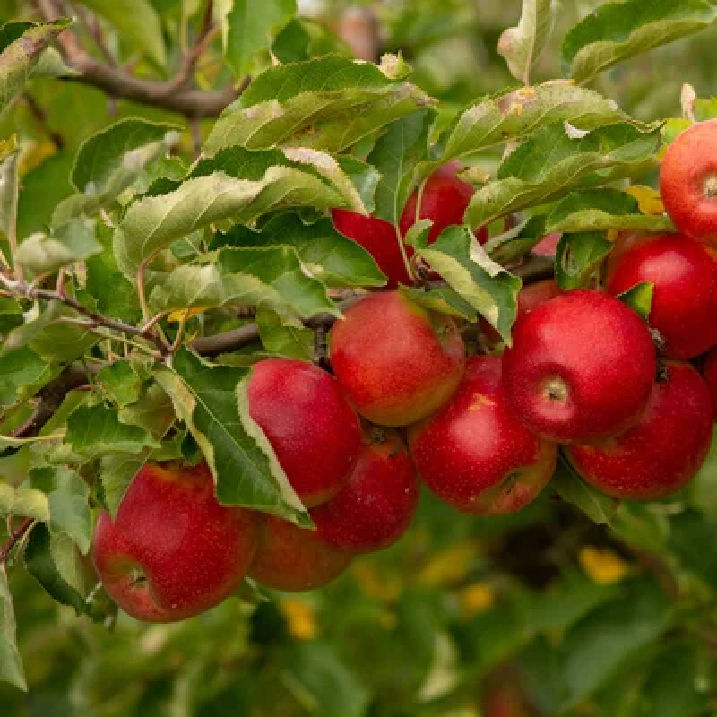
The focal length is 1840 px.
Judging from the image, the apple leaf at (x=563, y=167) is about 93 mm long.
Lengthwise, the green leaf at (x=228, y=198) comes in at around 108 mm.
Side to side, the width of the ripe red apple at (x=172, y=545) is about 65 mm.
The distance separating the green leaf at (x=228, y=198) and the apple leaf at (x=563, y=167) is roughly 149 mm.
